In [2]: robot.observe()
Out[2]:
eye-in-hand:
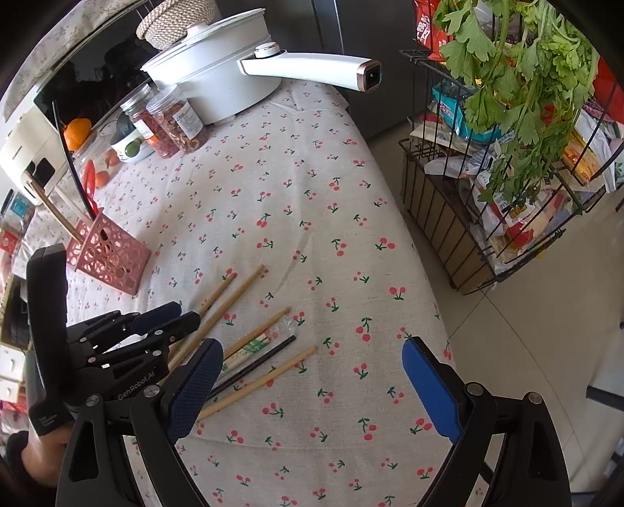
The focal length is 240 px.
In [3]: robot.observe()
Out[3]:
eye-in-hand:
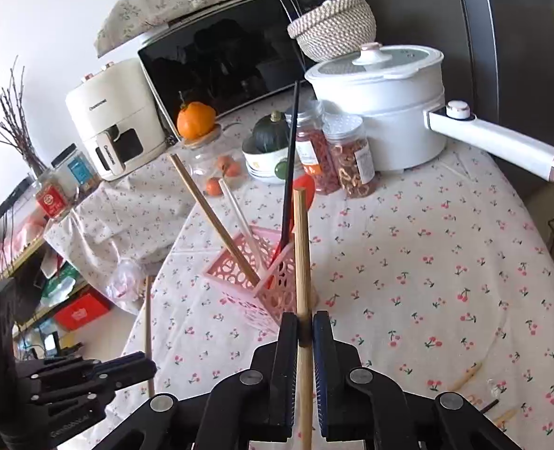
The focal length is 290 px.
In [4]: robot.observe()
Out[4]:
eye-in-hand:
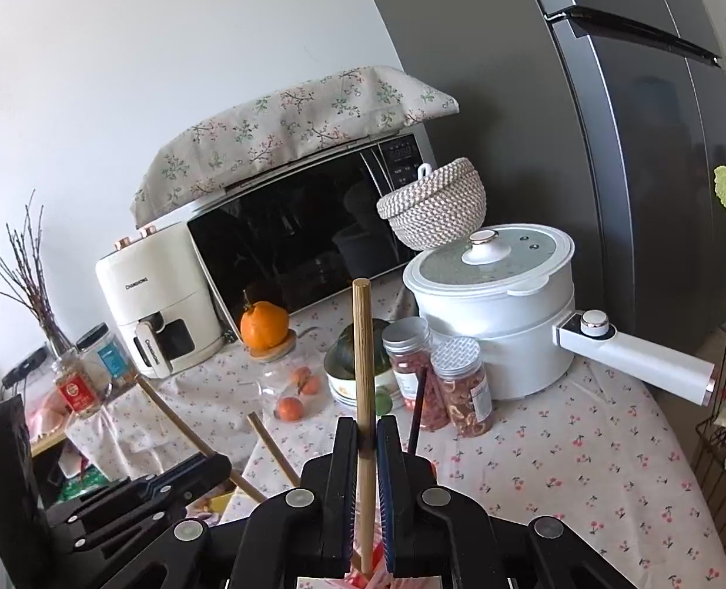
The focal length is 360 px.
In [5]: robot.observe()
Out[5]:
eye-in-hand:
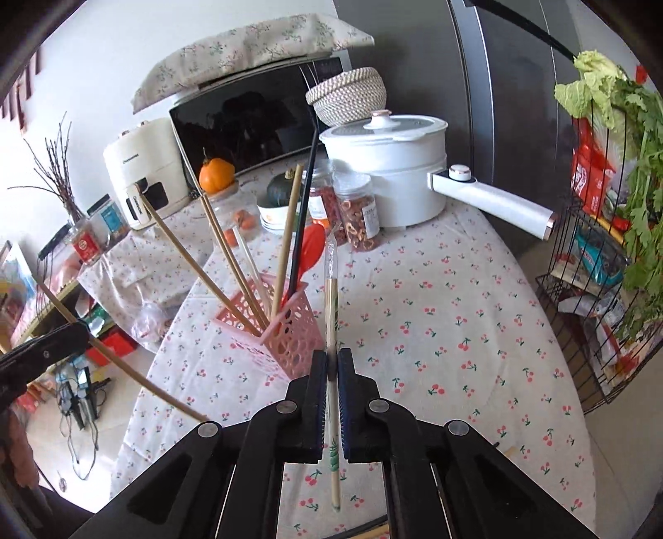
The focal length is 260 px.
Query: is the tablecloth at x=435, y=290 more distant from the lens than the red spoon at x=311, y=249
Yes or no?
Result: yes
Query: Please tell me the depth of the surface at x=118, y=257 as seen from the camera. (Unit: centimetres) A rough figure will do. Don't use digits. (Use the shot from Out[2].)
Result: twenty-two centimetres
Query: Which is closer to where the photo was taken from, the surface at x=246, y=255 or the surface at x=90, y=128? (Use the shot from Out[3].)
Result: the surface at x=246, y=255
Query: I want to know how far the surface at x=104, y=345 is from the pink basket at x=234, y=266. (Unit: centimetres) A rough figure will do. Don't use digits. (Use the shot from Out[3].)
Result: ninety centimetres
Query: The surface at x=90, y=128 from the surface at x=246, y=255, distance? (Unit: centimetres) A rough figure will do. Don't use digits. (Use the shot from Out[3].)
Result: sixty-one centimetres
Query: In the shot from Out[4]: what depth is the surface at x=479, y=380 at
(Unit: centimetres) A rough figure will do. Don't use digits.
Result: thirty-nine centimetres
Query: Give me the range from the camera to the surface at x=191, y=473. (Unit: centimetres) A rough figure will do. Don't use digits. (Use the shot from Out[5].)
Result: five centimetres
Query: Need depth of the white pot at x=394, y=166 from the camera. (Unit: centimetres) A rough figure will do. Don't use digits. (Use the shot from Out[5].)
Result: thirty-five centimetres
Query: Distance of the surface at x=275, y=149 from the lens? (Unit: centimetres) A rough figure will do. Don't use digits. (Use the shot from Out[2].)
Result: twenty-eight centimetres
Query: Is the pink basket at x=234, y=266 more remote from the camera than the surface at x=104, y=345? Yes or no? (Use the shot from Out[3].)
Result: no
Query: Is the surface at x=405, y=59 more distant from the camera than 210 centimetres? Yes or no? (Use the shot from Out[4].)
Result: no
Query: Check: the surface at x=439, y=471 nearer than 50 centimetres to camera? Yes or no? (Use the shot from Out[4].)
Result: yes
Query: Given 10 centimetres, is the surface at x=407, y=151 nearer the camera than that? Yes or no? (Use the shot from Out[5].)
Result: no
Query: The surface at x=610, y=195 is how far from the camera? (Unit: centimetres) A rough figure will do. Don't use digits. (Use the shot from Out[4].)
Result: forty-six centimetres
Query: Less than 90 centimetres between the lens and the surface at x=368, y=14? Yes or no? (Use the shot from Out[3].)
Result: yes
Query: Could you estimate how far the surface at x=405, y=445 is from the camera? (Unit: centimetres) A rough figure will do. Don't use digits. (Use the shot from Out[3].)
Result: four centimetres
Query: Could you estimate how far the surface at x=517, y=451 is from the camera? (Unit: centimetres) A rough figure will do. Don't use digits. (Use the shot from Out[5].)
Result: sixteen centimetres
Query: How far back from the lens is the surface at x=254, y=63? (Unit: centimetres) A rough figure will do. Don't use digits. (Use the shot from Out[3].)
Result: sixty centimetres
